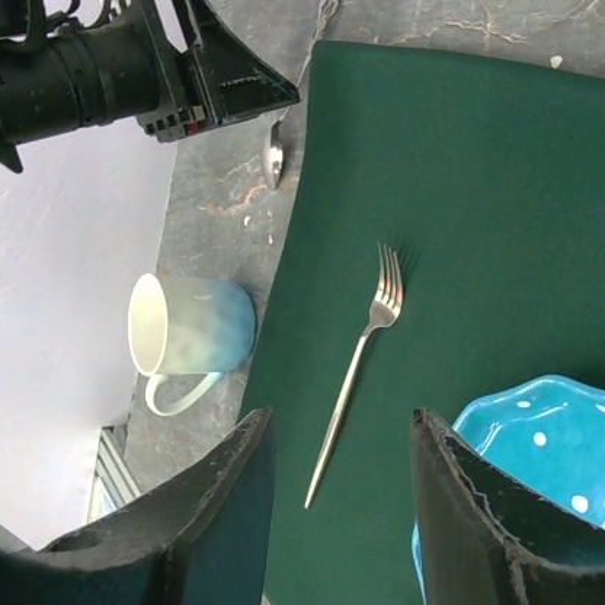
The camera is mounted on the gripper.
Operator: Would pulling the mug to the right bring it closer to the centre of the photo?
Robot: yes
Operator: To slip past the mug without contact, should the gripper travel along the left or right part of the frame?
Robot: right
